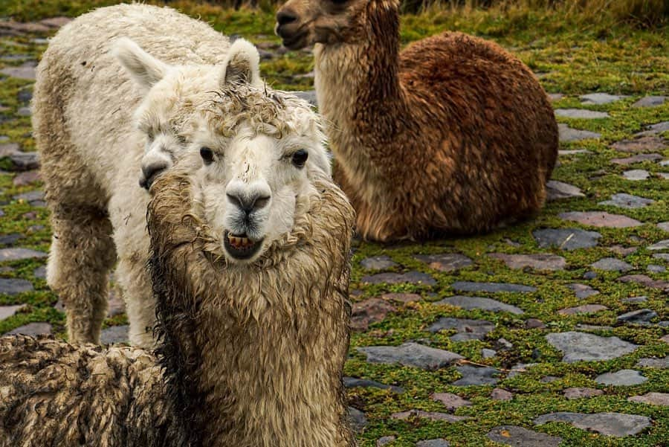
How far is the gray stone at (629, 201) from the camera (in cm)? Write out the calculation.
Endpoints: (599, 203), (653, 201)
Physical size ≈ 32.1 cm
Size in the image = sqrt((653 - 599)^2 + (203 - 201)^2) = 54 px
Focal length ≈ 1070 px
Distance from the camera = focal length * physical size / size in the image = 1070 * 32.1 / 54 = 636.1 cm
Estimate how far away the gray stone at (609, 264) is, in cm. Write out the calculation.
Endpoints: (591, 264), (632, 267)
Physical size ≈ 21.3 cm
Size in the image = sqrt((632 - 591)^2 + (267 - 264)^2) = 41 px
Distance from the camera = focal length * physical size / size in the image = 1070 * 21.3 / 41 = 555.9 cm
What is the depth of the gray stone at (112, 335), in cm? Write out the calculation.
Endpoints: (100, 335), (128, 333)
Physical size ≈ 13.2 cm
Size in the image = sqrt((128 - 100)^2 + (335 - 333)^2) = 28 px
Distance from the camera = focal length * physical size / size in the image = 1070 * 13.2 / 28 = 504.4 cm
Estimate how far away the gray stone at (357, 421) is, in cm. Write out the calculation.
Endpoints: (351, 406), (359, 432)
Physical size ≈ 10.4 cm
Size in the image = sqrt((359 - 351)^2 + (432 - 406)^2) = 27 px
Distance from the camera = focal length * physical size / size in the image = 1070 * 10.4 / 27 = 412.1 cm
